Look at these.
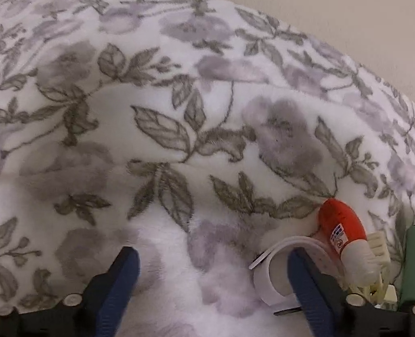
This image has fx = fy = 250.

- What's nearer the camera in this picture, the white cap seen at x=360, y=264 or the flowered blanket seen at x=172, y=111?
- The white cap
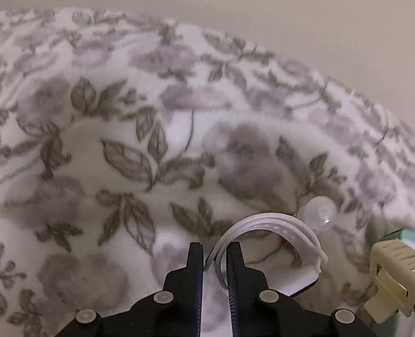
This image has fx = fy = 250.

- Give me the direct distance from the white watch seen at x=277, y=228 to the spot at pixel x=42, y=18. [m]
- 0.440 m
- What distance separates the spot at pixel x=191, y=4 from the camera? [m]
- 0.288 m
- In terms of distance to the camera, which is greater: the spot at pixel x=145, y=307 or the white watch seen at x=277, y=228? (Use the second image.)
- The white watch seen at x=277, y=228
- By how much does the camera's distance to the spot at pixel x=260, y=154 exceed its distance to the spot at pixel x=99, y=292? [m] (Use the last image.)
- 0.072 m
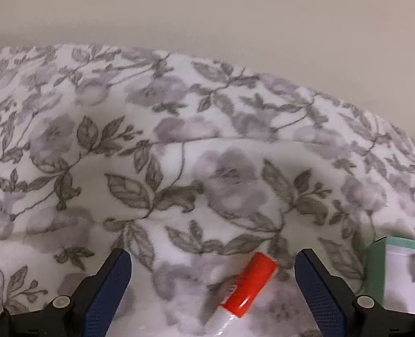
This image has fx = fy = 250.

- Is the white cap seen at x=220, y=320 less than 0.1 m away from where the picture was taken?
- No
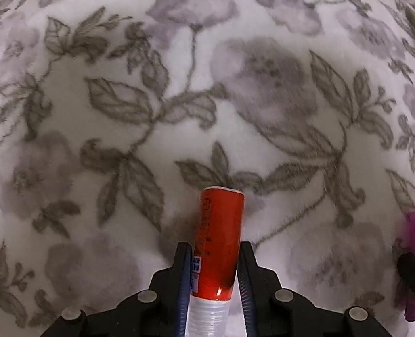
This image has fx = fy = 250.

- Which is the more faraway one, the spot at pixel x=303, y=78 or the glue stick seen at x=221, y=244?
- The spot at pixel x=303, y=78
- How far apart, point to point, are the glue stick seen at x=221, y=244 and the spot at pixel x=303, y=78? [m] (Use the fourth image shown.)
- 0.110 m
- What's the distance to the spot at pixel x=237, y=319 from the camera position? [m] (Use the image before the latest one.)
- 0.168 m
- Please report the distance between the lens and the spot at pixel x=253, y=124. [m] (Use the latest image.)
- 0.134 m
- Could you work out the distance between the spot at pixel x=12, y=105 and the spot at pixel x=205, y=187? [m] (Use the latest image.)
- 0.153 m
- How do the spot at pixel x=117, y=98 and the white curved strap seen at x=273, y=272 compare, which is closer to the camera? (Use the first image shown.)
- The white curved strap seen at x=273, y=272
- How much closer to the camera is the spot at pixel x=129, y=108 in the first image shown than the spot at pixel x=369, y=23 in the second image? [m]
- 0.055 m
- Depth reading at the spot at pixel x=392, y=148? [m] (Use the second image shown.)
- 0.262 m
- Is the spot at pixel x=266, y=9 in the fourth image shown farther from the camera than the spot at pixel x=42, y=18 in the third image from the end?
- No
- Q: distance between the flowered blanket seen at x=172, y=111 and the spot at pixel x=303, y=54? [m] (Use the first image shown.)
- 0.174 m
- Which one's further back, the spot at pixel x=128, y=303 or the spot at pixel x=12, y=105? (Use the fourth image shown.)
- The spot at pixel x=12, y=105
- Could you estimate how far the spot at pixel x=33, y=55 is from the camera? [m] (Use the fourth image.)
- 0.143 m
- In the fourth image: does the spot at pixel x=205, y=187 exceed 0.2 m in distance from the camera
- No
